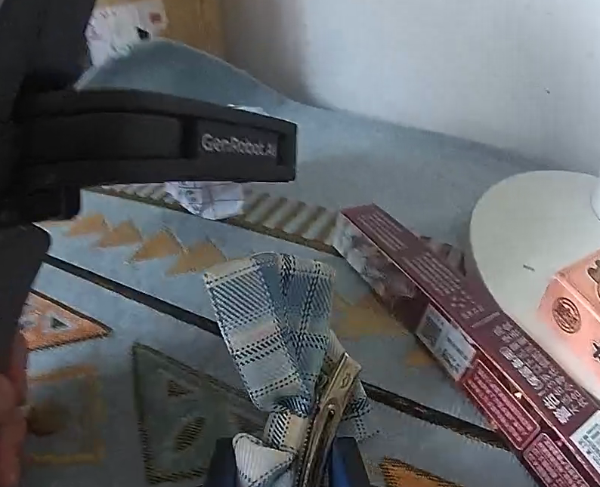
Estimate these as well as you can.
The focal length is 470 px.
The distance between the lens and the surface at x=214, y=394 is 15.1 centimetres.
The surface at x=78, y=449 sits 13.2 centimetres from the camera.
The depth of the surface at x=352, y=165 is 27.8 centimetres.
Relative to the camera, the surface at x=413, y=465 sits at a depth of 13.0 centimetres.
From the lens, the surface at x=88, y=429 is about 13.9 centimetres away.
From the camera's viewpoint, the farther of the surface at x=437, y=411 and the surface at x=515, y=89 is the surface at x=515, y=89.
